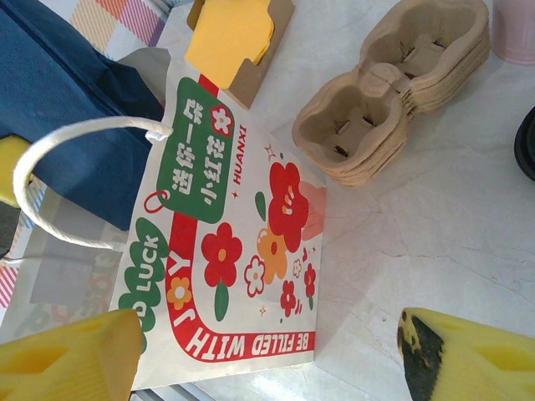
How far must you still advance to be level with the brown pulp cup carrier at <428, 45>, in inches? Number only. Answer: 13.1
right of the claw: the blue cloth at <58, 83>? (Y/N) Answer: N.
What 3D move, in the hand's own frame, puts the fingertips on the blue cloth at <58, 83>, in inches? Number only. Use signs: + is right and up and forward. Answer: [-4.7, 2.0, 5.1]
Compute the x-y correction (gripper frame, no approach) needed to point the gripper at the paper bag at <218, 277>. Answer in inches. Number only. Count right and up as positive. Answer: [-1.3, -3.1]
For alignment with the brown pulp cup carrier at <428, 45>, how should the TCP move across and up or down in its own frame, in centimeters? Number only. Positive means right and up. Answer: [18.0, 6.9]
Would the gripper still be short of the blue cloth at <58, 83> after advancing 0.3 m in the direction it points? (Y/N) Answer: N.
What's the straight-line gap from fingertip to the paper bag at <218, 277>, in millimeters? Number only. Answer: 144
